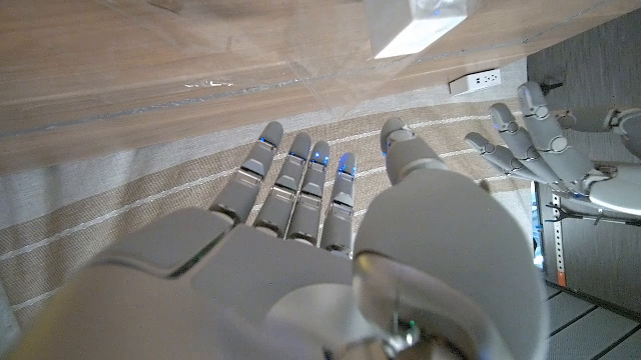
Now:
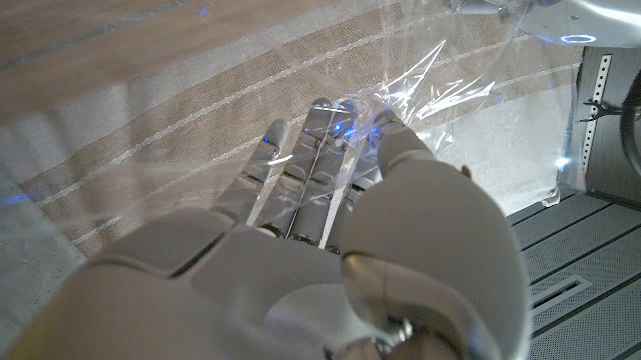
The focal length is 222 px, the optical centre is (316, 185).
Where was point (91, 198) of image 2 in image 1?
[57, 257]
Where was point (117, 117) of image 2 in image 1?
[115, 178]
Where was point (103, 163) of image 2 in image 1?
[84, 221]
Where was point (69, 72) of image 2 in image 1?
[87, 137]
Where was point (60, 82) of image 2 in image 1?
[75, 144]
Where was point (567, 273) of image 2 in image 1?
out of view
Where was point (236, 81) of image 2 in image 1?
[236, 158]
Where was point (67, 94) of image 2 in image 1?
[76, 154]
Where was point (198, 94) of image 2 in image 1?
[199, 166]
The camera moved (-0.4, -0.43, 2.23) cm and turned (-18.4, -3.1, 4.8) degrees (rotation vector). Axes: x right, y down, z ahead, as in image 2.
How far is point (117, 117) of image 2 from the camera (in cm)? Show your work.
In image 1: (115, 178)
Lens distortion: small
Without the rotation = (115, 178) rotated by (18.4, 3.1, -4.8) degrees = (124, 123)
Shift in x = 124 - 117 = 7 px, too small to triangulate
Depth by eye: about 49.7 cm
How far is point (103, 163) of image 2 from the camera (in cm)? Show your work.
In image 1: (84, 221)
Lens distortion: small
Without the rotation = (84, 221) rotated by (18.4, 3.1, -4.8) degrees = (111, 167)
Shift in x = 111 - 103 = 8 px, too small to triangulate
Depth by eye: about 51.8 cm
